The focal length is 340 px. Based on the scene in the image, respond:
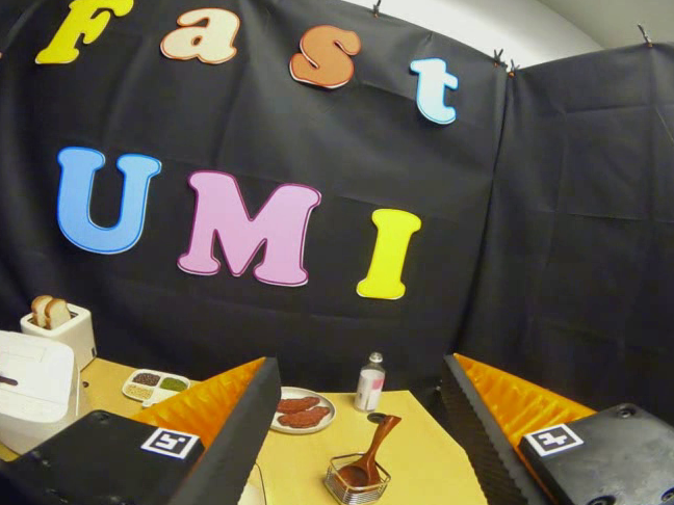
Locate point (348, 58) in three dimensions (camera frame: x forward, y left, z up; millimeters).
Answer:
(852, -28, 663)

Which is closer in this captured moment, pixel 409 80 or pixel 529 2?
pixel 409 80

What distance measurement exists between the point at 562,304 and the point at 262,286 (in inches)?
33.50

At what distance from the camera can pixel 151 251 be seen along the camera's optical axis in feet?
2.616

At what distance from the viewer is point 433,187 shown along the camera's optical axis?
3.229 ft

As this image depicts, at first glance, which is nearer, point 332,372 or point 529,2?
point 332,372

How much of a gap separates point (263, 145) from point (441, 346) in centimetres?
91.2

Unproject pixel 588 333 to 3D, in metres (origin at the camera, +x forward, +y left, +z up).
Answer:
(0.702, -0.678, -0.282)

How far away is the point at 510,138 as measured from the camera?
1024 millimetres

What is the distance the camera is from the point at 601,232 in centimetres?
71.6

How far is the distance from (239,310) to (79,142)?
27.81 inches

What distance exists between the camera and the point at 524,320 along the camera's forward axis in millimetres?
892

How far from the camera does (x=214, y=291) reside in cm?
85.6

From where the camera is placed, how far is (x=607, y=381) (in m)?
0.608

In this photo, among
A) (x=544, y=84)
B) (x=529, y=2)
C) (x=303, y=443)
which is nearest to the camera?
(x=303, y=443)

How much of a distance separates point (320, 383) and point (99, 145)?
1.017 meters

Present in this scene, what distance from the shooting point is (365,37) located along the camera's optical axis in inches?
33.78

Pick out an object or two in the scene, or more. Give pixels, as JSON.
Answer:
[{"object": "chopstick holder", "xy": [356, 481]}, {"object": "rice cooker", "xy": [16, 387]}]
